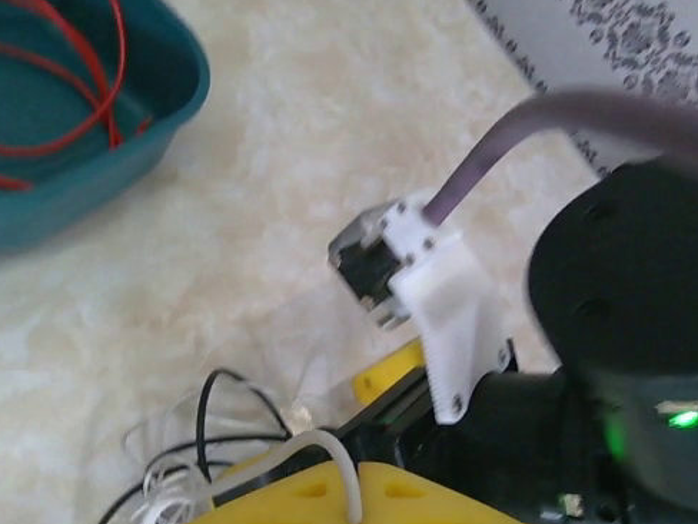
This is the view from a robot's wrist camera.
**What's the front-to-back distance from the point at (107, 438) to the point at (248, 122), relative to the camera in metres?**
0.122 m.

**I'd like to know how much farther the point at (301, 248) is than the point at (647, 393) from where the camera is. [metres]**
0.252 m.

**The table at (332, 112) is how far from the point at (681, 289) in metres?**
0.343 m.

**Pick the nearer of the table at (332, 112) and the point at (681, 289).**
The point at (681, 289).

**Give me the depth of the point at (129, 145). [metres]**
0.250 m.

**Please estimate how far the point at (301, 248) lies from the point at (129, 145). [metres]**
0.129 m.

